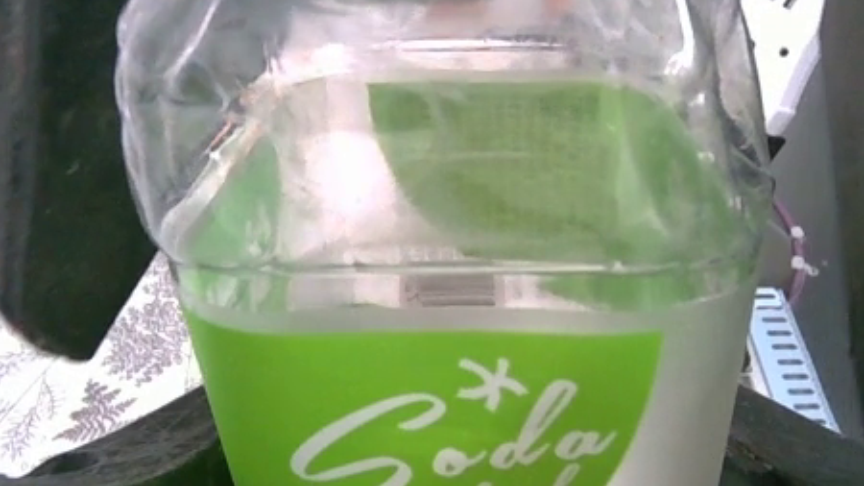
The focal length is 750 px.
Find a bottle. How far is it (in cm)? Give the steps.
Pixel: (438, 83)
Opposite edges: (148, 228), (761, 228)
Size in pixels = 761 - 148 = 613 px
True size: about 5.4 cm
Depth = focal length * true size / size in pixels = 750 * 5.4 / 613 = 6.6 cm
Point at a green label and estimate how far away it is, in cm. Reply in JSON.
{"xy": [409, 463], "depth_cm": 6.6}
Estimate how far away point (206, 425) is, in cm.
8.8
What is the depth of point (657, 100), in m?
0.06
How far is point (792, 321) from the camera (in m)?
0.53
